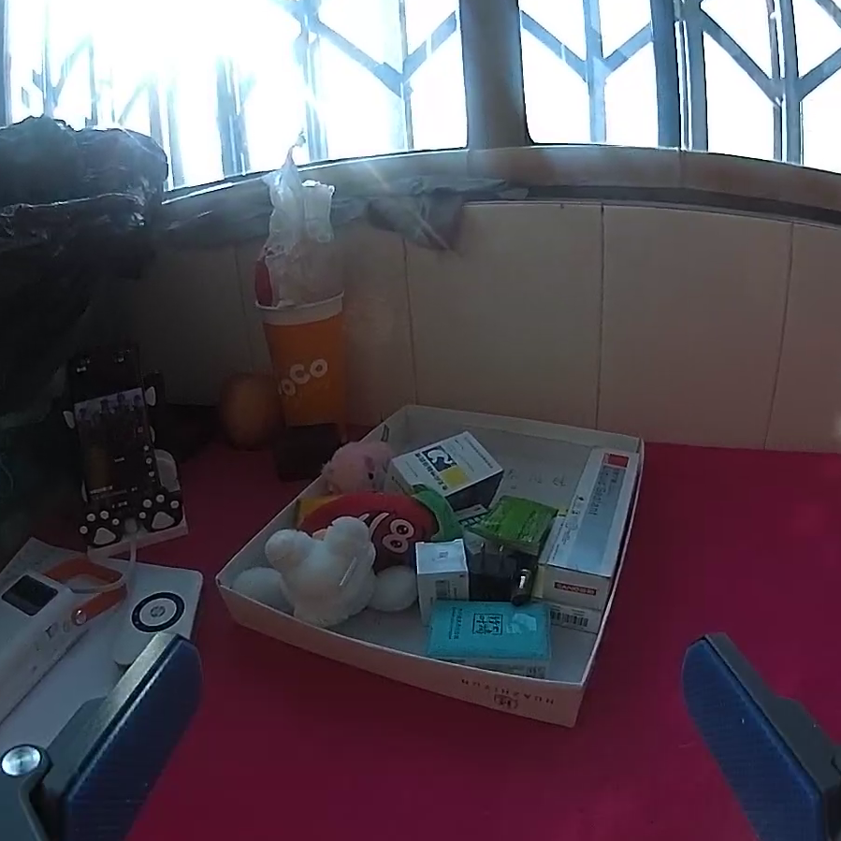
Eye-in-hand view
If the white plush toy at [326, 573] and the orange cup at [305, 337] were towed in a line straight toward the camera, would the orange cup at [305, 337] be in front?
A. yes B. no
B
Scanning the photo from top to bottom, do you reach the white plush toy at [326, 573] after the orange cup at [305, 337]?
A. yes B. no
A
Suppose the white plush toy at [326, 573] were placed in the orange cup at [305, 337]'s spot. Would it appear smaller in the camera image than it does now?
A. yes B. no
A
